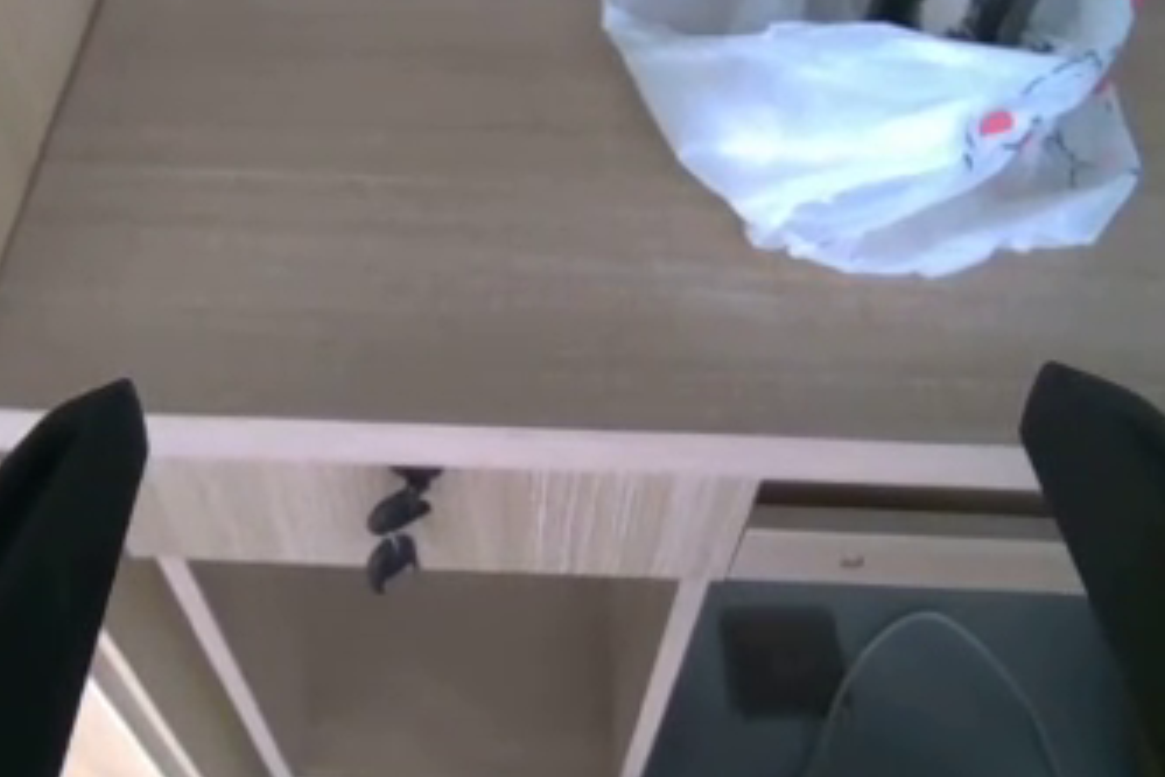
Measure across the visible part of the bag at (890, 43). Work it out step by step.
Real size ≈ 20.4 cm
Endpoints: (617, 43), (1121, 43)
Size in pixels = 1121 - 617 = 504 px
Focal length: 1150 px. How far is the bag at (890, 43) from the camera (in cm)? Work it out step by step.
Depth = focal length · real size / size in pixels = 1150 · 20.4 / 504 = 46.5 cm
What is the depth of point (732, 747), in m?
1.113
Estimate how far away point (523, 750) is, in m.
1.005
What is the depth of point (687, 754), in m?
1.110
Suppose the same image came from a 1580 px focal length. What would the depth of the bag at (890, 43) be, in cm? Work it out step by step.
Depth = focal length · real size / size in pixels = 1580 · 20.4 / 504 = 64.0 cm
